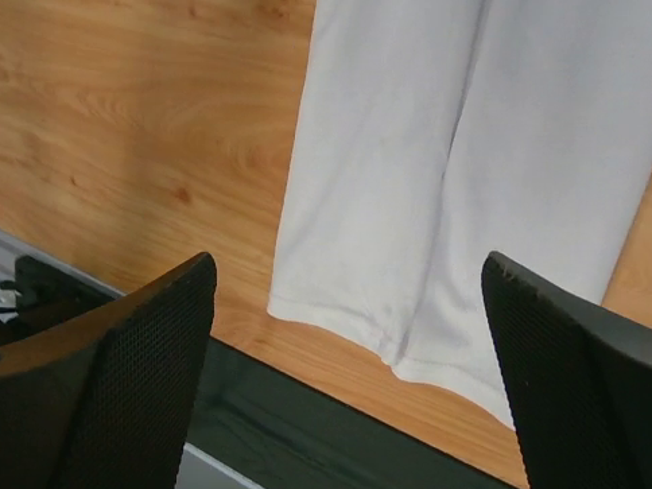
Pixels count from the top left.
The fingertips would draw even with the black base rail at (334, 443) after a forward move of 36mm.
To line up with the black base rail at (334, 443), the gripper must shift left.
